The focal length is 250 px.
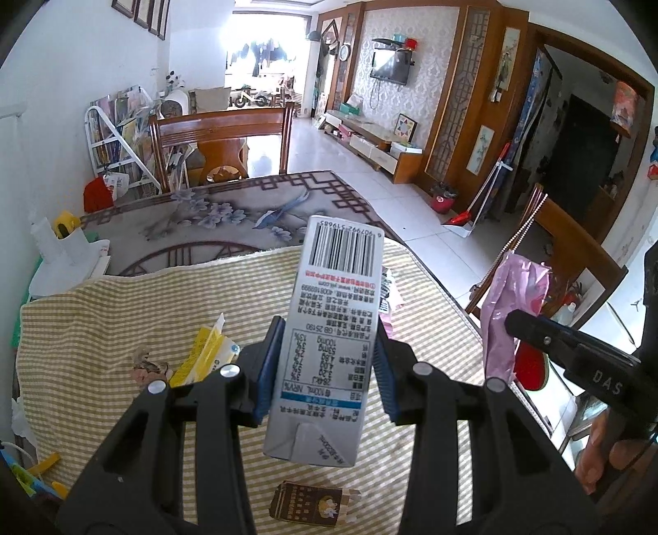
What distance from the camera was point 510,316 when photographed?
5.46 inches

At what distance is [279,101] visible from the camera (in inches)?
173.96

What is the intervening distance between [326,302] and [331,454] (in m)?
0.062

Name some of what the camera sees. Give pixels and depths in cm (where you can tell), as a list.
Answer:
- small brown torn packet [308, 504]
- grey milk carton [333, 325]: 9.7 cm
- checked cloth [102, 313]
- yellow wrapper [205, 354]: 25.7 cm

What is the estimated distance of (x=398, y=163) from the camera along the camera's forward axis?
8.121 ft

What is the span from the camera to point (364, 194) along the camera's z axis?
91.15 inches

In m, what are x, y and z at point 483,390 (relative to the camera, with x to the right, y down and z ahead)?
(0.051, 0.043, 0.063)

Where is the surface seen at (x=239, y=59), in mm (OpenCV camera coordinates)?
(-1737, -3894, 3626)

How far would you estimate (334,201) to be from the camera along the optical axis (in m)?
0.620

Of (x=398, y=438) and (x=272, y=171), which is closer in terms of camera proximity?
(x=398, y=438)

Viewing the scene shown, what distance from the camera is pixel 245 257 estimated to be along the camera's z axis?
43.2 centimetres

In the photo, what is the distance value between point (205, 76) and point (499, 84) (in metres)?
3.464

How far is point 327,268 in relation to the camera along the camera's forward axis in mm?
107

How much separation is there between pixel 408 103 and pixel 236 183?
9.185 ft

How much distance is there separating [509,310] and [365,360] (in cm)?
13.9

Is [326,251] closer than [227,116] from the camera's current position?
Yes

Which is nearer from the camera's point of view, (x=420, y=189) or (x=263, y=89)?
(x=420, y=189)

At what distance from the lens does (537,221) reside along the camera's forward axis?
55.1 cm
